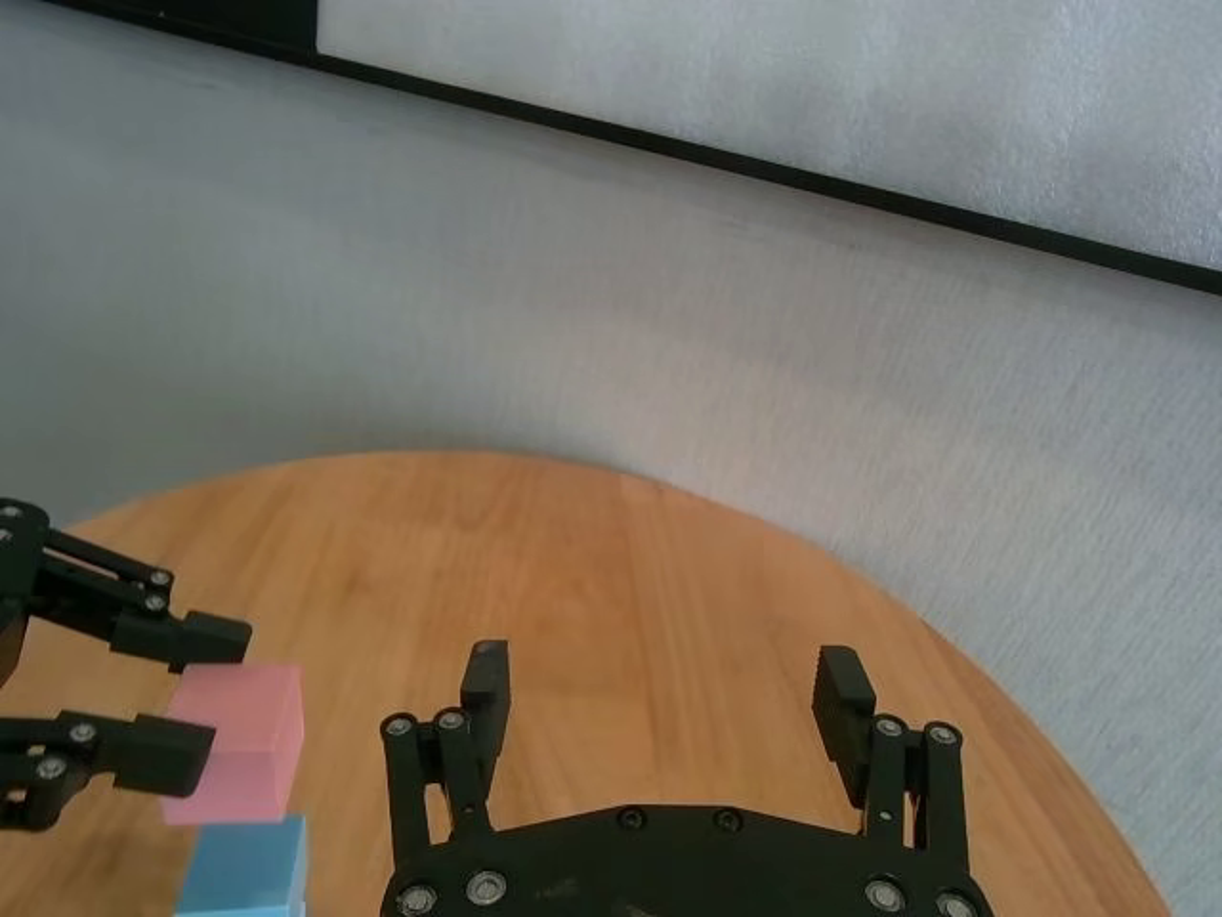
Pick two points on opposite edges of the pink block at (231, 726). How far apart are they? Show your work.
Physical span ≈ 4.1 cm
Endpoints: (231, 665), (231, 822)
Span in the image = 822 - 665 = 157 px
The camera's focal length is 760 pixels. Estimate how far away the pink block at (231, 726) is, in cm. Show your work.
Distance = focal length * physical span / span in the image = 760 * 4.1 / 157 = 19.8 cm
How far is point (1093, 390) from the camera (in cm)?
45.2
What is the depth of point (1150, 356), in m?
0.434
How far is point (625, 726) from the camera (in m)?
0.373
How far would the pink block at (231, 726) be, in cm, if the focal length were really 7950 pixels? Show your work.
Distance = focal length * physical span / span in the image = 7950 * 4.1 / 157 = 207.6 cm
